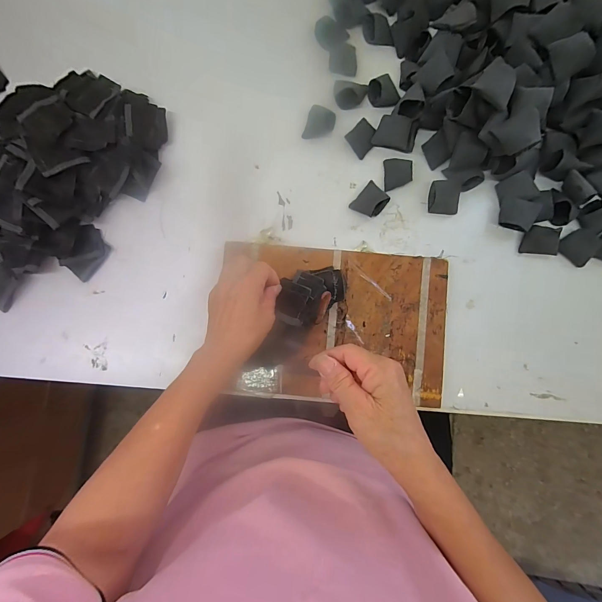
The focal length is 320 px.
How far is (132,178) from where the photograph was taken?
0.394 meters

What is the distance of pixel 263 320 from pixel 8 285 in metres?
0.326

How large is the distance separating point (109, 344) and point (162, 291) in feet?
0.298

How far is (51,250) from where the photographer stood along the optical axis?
373mm

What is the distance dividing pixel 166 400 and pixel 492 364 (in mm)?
371

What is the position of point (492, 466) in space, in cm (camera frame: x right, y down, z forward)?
(65.9, 57.0, 110.7)

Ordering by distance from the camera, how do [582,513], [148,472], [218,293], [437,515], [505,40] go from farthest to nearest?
1. [582,513]
2. [505,40]
3. [218,293]
4. [148,472]
5. [437,515]

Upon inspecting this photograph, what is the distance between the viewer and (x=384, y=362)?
0.820ft

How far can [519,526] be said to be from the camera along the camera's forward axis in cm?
109.4

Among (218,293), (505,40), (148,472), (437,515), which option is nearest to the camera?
(437,515)

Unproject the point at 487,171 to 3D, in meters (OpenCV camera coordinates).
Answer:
(0.233, -0.162, 0.399)

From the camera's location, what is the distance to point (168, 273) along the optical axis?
400mm

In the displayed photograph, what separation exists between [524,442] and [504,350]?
99.6cm

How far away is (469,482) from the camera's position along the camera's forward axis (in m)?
1.095

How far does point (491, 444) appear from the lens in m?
1.113

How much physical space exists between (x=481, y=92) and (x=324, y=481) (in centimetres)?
42.9

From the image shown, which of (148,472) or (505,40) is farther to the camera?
(505,40)

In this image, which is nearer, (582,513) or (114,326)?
(114,326)

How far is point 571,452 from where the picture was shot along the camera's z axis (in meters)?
1.090

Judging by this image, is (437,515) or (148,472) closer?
(437,515)

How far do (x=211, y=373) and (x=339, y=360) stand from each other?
0.406 feet

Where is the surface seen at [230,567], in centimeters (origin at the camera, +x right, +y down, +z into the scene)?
(-4.8, 18.0, 21.6)

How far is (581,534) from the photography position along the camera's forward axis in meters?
1.093
